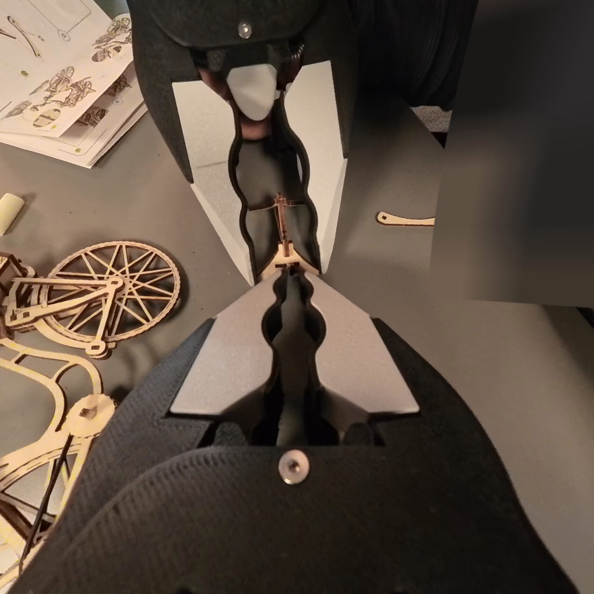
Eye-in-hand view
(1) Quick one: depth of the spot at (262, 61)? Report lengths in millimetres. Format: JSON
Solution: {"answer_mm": 121}
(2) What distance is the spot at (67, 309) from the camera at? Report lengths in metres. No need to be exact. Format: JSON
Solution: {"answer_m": 0.13}
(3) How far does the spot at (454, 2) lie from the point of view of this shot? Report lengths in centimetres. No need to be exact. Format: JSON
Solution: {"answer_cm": 18}
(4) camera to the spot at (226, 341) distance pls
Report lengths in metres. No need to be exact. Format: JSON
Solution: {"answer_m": 0.09}
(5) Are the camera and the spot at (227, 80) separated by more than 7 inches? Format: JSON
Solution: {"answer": false}
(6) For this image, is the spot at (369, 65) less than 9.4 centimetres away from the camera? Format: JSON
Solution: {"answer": false}
